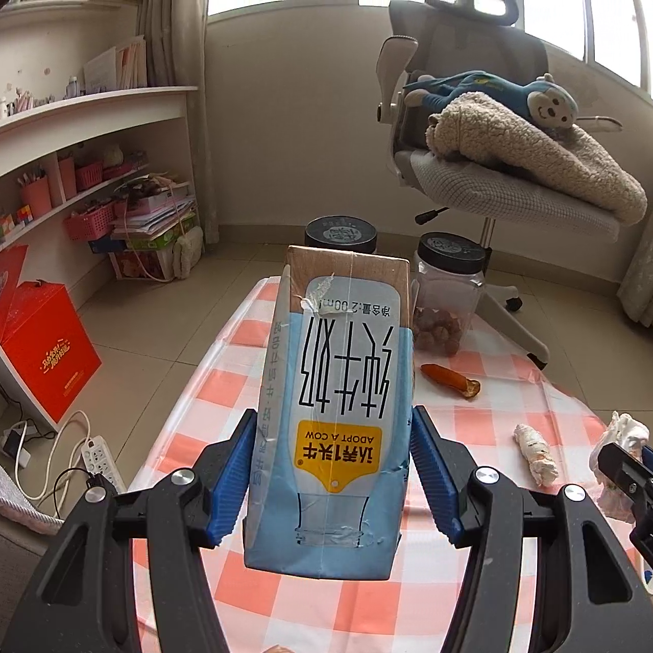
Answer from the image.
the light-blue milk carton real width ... 0.051m
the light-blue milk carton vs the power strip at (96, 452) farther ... The power strip
